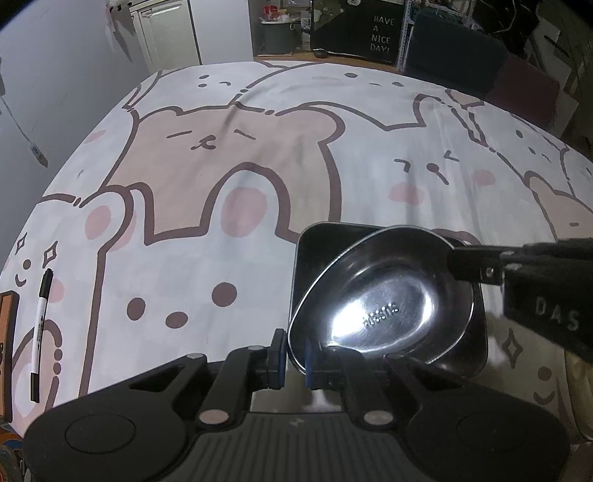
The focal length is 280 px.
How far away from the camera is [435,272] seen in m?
0.167

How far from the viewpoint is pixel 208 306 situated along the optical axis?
0.211m

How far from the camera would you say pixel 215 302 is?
21.3 centimetres

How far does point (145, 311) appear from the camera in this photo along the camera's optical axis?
20.9 cm

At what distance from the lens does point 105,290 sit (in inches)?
8.60

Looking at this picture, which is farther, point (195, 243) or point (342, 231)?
point (195, 243)

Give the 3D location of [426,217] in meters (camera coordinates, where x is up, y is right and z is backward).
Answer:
(0.026, 0.130, -0.260)

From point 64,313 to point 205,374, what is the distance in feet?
0.781

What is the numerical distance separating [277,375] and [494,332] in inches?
8.22

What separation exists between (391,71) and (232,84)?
1700 mm

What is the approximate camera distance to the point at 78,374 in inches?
6.74

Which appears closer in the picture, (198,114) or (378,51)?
(198,114)

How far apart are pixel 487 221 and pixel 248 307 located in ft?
0.884

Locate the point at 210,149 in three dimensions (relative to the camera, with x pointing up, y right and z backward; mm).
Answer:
(114, -105, -320)

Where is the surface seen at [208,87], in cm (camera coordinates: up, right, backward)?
(27.7, -15.4, -42.6)

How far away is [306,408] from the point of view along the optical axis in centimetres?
16.8

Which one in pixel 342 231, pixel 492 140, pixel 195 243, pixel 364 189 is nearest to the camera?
pixel 342 231

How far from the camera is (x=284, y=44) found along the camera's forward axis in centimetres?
165.2

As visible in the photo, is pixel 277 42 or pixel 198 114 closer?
pixel 198 114

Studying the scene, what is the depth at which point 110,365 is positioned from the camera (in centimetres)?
18.0

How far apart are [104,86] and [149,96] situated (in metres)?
0.472

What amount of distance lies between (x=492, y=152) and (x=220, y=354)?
0.448m

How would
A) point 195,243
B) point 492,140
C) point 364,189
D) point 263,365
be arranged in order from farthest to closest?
point 492,140 → point 364,189 → point 195,243 → point 263,365
